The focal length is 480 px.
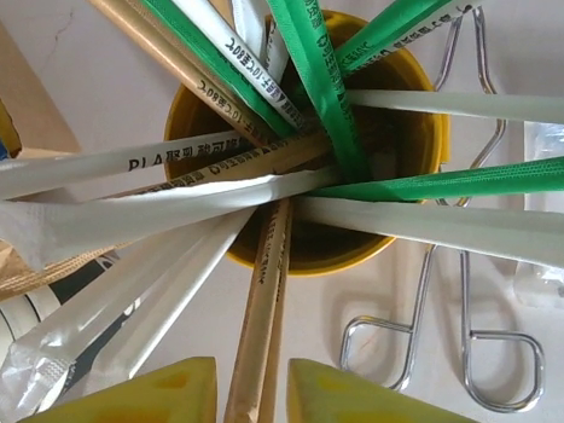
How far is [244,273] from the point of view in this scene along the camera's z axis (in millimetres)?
286

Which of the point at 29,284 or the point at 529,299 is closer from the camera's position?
the point at 29,284

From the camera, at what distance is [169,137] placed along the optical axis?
170 mm

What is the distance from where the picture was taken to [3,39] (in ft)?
0.95

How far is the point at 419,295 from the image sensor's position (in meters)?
0.27

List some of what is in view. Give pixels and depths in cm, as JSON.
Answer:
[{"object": "yellow pot", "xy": [420, 150], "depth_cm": 17.0}, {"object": "brown wrapped stick", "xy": [267, 283], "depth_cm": 13.9}]

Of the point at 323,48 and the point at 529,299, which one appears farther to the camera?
the point at 529,299

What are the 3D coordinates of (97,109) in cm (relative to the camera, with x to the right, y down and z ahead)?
(-11.9, -6.6, 29.6)

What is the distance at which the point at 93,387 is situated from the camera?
0.12 metres

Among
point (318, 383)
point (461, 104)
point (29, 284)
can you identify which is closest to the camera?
point (318, 383)

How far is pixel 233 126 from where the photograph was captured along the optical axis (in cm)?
18.5

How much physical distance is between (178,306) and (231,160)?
53mm

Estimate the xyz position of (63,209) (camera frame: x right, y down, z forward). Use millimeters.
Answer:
(-45, 0, 95)

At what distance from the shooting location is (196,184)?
0.452 ft

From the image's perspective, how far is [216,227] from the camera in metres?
0.17

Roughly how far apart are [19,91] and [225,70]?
0.18 meters

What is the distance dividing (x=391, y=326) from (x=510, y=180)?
168 millimetres

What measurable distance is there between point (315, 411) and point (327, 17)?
132 millimetres
